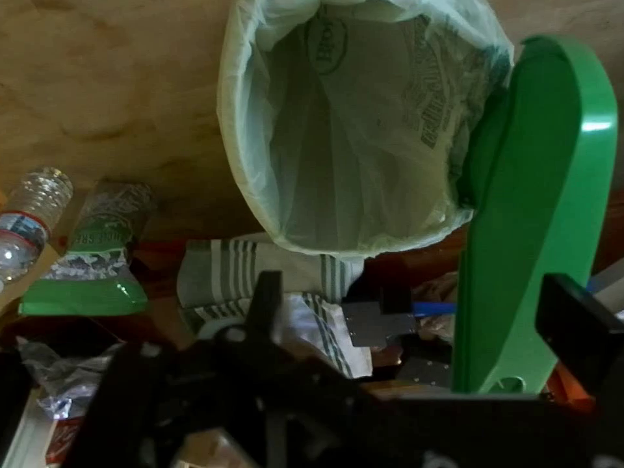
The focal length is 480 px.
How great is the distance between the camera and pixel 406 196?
0.45 metres

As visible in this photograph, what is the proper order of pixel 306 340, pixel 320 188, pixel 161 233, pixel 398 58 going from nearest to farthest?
1. pixel 398 58
2. pixel 320 188
3. pixel 306 340
4. pixel 161 233

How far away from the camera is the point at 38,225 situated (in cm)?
60.0

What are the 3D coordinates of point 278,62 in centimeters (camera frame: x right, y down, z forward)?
(-3.2, -16.6, 46.2)

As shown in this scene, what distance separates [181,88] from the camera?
1.909ft

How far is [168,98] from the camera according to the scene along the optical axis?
0.59 meters

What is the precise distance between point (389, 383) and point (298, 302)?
261 mm

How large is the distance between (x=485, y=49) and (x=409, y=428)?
0.30 meters

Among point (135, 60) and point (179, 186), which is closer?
point (135, 60)

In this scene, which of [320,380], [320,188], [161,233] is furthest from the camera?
[161,233]

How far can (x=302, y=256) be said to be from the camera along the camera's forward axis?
1.932ft

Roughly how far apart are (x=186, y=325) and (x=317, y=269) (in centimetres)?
20.0

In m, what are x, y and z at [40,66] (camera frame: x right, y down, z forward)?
(-0.316, -0.195, 0.562)

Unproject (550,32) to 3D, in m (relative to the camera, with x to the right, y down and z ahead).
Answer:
(0.275, -0.232, 0.547)

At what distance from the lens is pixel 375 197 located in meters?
0.47

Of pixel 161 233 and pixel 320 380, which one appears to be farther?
pixel 161 233

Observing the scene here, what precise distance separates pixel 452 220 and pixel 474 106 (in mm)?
109

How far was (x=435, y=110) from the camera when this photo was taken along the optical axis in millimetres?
377

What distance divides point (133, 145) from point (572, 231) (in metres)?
0.58

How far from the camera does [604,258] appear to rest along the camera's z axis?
1.939ft

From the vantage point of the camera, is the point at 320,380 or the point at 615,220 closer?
the point at 320,380

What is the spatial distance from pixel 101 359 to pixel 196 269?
18.6cm

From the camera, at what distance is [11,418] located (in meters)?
0.63
